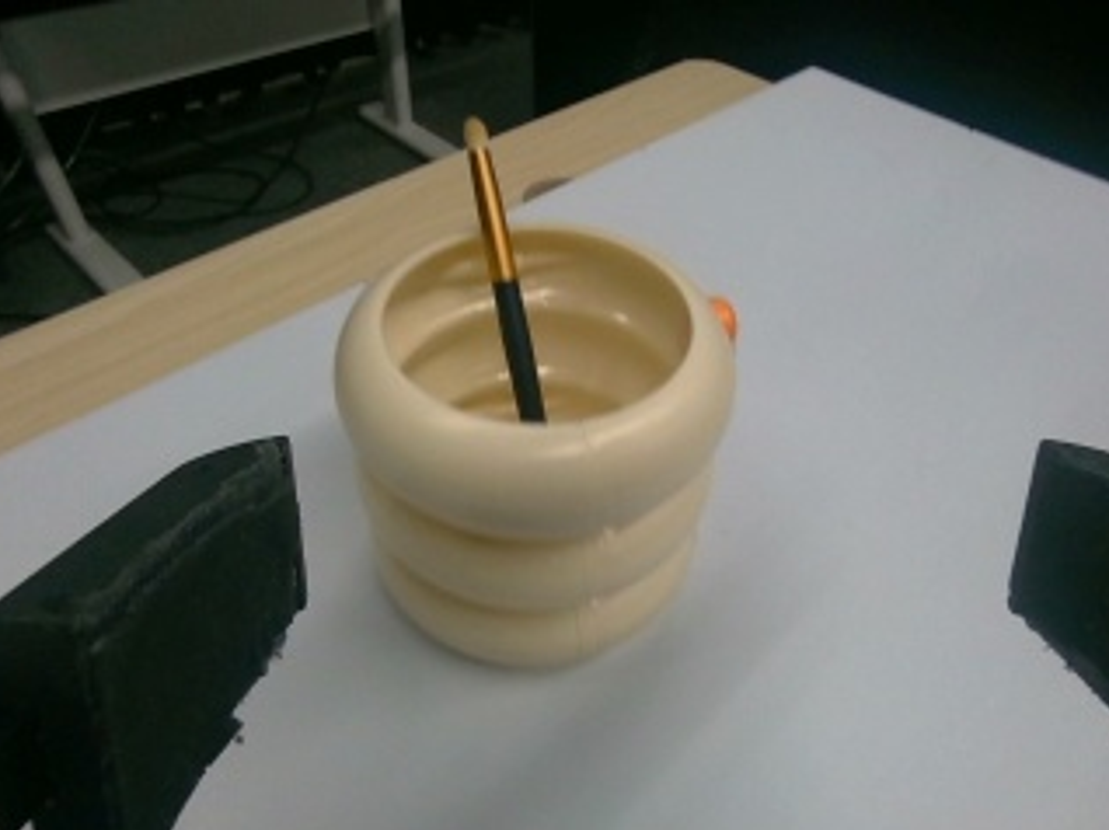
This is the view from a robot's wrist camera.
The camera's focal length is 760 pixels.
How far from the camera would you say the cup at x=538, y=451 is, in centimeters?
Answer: Its depth is about 16.7 centimeters.
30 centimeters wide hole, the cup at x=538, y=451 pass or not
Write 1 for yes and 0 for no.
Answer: 1
